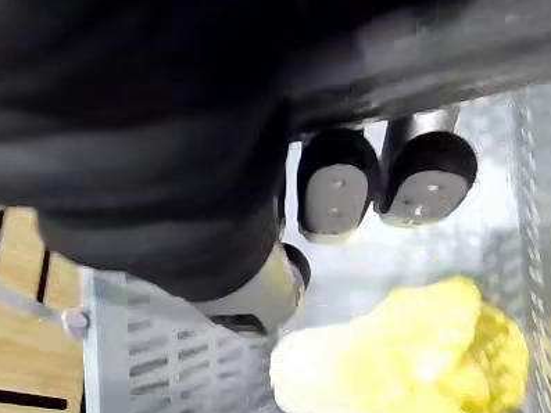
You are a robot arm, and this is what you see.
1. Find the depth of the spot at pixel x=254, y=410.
approx. 33.7 cm
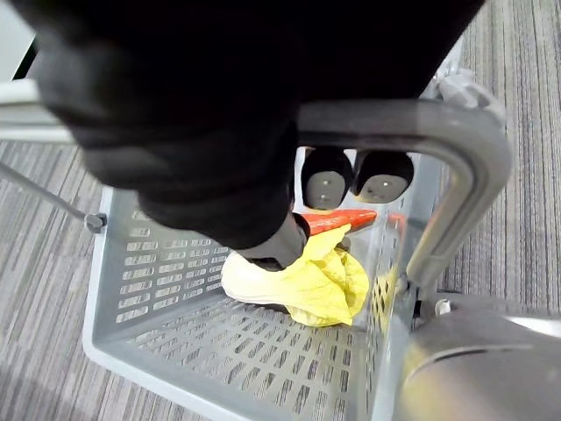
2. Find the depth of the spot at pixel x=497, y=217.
approx. 49.9 cm
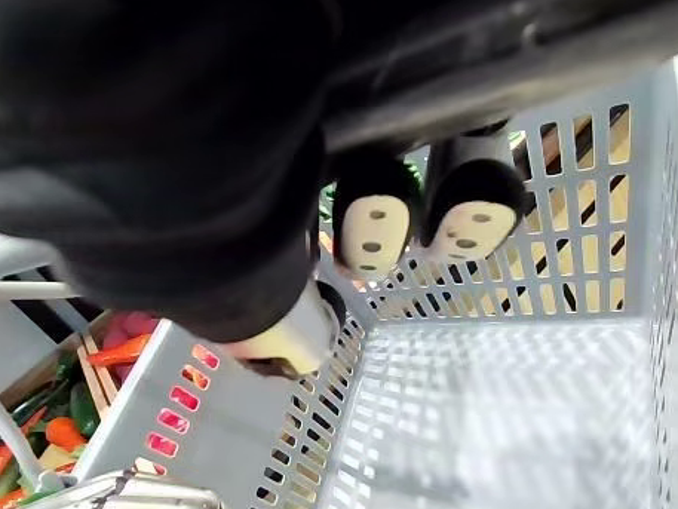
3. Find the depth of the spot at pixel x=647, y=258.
approx. 29.9 cm
